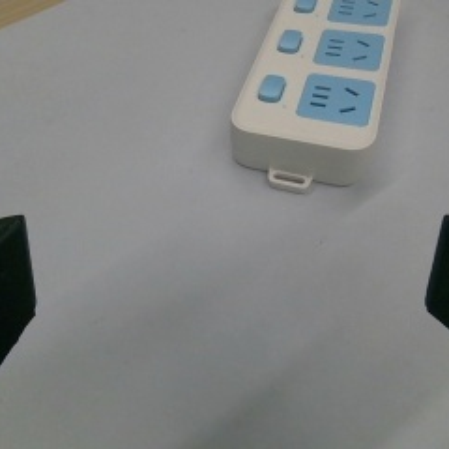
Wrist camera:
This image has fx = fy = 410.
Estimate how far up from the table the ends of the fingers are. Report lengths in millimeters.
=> 76 mm
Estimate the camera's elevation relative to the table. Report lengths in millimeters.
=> 171 mm
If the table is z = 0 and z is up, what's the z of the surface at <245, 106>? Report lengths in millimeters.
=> 28 mm
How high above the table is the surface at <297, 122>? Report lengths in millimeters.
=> 29 mm
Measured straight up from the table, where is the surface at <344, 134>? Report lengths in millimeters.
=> 29 mm
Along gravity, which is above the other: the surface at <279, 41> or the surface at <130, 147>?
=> The surface at <279, 41>
